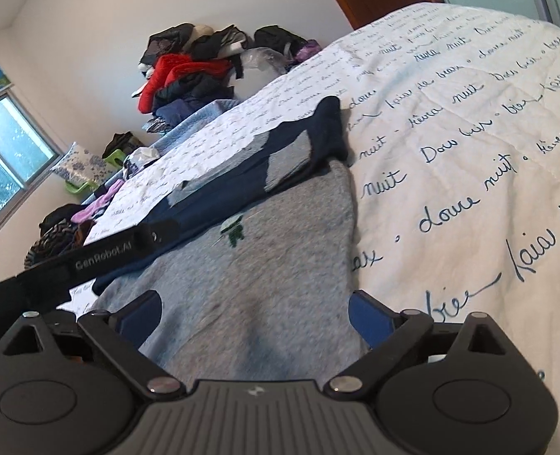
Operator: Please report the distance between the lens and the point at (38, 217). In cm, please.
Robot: Approx. 197.1 cm
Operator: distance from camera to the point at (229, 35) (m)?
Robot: Approx. 1.957 m
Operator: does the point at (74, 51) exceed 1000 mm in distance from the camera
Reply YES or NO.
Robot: YES
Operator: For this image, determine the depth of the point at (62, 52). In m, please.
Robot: Approx. 2.101 m
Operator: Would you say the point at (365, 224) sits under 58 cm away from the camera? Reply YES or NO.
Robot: YES
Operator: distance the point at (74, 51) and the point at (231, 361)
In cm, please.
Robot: Approx. 322.4 cm
